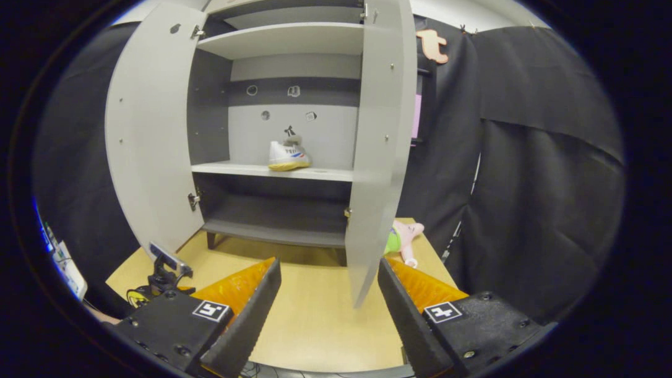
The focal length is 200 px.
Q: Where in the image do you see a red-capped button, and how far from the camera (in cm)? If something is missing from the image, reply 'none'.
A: none
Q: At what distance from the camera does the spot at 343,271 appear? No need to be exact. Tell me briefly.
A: I'd say 56cm.
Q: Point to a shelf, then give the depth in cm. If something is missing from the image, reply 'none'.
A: 240,169, 46cm
